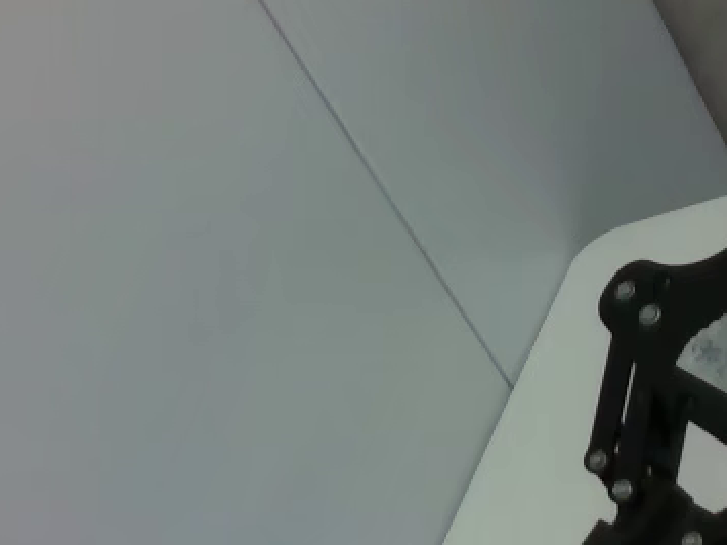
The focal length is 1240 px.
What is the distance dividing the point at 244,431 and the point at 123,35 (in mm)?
181

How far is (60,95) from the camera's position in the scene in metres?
0.51

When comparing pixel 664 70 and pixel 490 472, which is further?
pixel 664 70

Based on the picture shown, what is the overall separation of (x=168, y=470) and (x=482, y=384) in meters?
0.25

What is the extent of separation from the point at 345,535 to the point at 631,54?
53.1 centimetres

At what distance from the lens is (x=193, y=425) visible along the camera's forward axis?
520 mm

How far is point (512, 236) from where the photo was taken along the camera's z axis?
76.6 centimetres

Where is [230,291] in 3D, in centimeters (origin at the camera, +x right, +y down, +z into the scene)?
(-6.0, 0.9, 56.0)

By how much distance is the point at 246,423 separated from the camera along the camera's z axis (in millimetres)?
546

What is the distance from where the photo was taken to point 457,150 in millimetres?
743

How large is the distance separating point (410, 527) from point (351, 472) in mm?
49

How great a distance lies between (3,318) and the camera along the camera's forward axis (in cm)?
46.0

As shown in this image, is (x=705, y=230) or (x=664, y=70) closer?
(x=705, y=230)

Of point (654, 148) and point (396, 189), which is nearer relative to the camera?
point (396, 189)

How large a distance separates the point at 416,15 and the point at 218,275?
259mm

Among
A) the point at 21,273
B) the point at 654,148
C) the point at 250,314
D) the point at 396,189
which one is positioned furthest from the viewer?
the point at 654,148

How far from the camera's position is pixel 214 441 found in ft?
1.73

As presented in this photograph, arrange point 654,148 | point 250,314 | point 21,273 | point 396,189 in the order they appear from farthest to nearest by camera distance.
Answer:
point 654,148, point 396,189, point 250,314, point 21,273

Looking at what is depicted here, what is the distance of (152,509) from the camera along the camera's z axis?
491 mm

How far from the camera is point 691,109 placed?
103.6 cm

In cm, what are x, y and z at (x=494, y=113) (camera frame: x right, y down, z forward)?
(8.0, -9.7, 78.6)

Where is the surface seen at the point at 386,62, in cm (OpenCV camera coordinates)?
(1.2, -11.7, 70.7)

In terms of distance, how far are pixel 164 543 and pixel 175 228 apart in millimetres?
138
